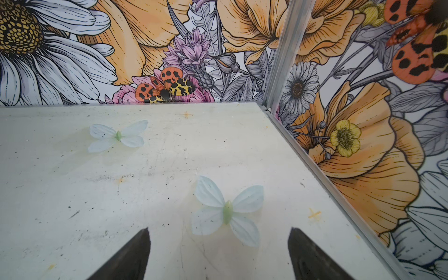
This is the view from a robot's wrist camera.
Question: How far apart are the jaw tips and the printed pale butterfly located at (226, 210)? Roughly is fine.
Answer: 12 cm.

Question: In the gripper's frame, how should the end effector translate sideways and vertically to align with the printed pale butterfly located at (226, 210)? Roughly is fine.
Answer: Right 1 cm and down 8 cm.

